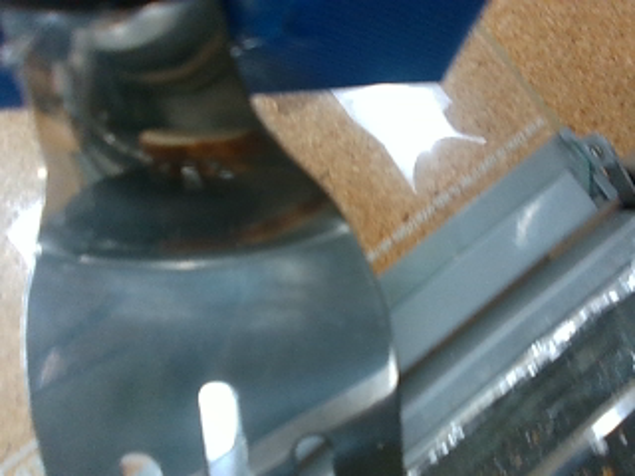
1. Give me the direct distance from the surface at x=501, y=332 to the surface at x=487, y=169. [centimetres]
9.8
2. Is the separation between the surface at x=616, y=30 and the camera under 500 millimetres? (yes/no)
Yes.
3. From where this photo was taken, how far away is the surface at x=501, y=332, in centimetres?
15.1
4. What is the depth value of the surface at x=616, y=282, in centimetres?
15.0
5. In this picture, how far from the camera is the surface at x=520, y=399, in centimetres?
14.9
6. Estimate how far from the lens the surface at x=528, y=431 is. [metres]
0.167
